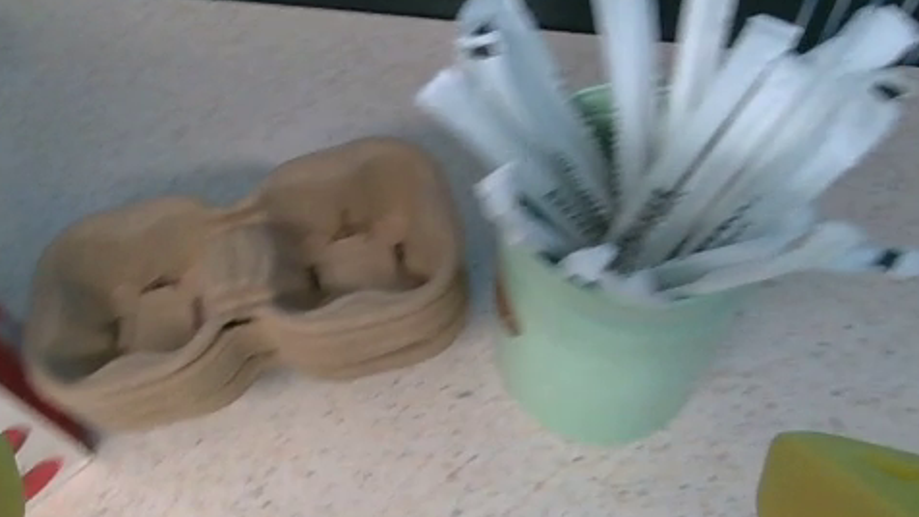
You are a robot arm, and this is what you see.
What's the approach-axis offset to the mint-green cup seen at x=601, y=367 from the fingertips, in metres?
0.176
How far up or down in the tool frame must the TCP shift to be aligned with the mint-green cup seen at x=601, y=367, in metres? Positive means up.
-0.128
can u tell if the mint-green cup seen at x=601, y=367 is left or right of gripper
right
